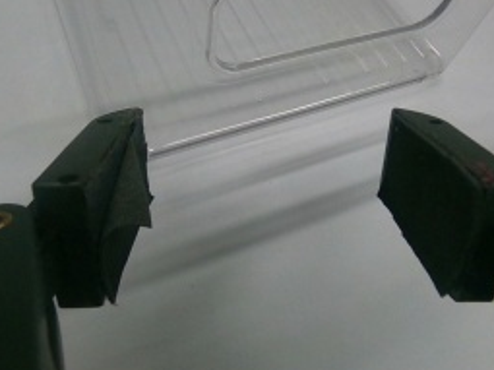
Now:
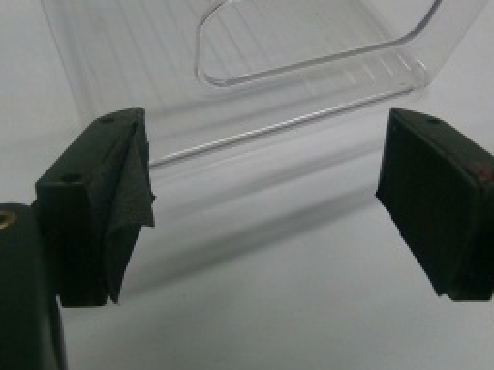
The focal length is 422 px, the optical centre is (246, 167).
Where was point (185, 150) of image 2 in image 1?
[192, 136]
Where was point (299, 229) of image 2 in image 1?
[309, 219]
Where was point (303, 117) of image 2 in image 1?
[314, 104]
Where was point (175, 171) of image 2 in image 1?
[182, 159]
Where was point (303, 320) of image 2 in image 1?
[313, 313]
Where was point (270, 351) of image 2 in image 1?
[280, 344]
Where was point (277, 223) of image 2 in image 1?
[288, 213]
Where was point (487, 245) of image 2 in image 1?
on the gripper
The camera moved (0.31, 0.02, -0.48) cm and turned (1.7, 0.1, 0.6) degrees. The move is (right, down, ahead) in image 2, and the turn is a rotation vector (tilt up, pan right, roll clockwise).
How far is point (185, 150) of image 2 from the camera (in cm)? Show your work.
Same point in image 1: (192, 136)
Lens distortion: small
Corrected for the turn = (192, 136) rotated by (-1.7, -0.1, -0.6) degrees = (191, 149)
Parallax in x = 191 - 185 = 6 px, too small to triangulate
Depth by eye ≈ 16.3 cm
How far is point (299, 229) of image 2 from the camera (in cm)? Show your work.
Same point in image 1: (309, 219)
Lens distortion: small
Corrected for the turn = (309, 219) rotated by (-1.7, -0.1, -0.6) degrees = (309, 231)
Parallax in x = 309 - 299 = 10 px
Pixels from centre = 309 - 246 = 63 px
Depth = (focal length · move right - pixels from centre · move ahead) / parallax = (422 · 0.31 - 63 · (-0.48)) / 10 = (130.82 - (-30.24)) / 10 = 161.06 / 10 = 16.1 cm
